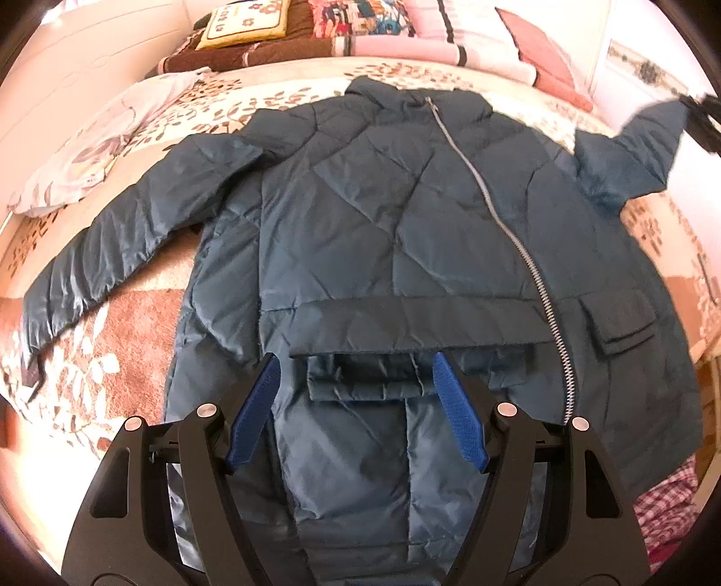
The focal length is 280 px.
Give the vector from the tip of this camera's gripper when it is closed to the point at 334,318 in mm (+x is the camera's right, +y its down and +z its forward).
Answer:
(-11, -18, 15)

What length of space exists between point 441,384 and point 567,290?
0.506 ft

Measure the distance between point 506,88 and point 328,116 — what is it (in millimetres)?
689

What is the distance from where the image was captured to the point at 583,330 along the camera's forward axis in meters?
0.153

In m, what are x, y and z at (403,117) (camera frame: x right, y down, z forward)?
(0.067, -0.237, 0.327)

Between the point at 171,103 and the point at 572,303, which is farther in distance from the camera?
the point at 171,103

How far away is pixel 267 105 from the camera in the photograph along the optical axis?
39.2cm

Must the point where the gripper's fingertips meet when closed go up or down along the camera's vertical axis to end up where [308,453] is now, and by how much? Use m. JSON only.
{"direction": "down", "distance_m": 0.052}

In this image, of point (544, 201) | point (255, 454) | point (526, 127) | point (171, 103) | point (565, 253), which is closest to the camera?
point (255, 454)

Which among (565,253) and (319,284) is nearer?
(319,284)

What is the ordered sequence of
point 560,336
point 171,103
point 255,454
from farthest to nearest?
point 171,103
point 560,336
point 255,454

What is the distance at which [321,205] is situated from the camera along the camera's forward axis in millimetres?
203

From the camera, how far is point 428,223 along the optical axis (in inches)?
7.75

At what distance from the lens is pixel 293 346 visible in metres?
0.137

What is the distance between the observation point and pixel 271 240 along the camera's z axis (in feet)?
0.603

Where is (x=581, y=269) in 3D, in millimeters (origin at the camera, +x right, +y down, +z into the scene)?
(204, -16, 185)

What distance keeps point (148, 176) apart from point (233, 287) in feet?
0.778

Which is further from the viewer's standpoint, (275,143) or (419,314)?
(275,143)

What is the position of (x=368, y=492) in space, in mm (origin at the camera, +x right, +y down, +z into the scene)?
(7, 109, 115)

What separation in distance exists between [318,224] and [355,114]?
0.742ft

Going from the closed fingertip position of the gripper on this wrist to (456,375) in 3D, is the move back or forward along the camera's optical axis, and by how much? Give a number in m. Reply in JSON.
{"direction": "back", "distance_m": 0.038}

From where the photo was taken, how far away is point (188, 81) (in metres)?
0.541

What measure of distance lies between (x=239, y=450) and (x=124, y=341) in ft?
0.644

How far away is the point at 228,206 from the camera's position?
207 mm

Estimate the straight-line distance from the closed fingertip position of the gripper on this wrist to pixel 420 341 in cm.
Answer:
3.5

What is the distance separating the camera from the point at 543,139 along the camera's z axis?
13.07 inches

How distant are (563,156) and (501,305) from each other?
37.8cm
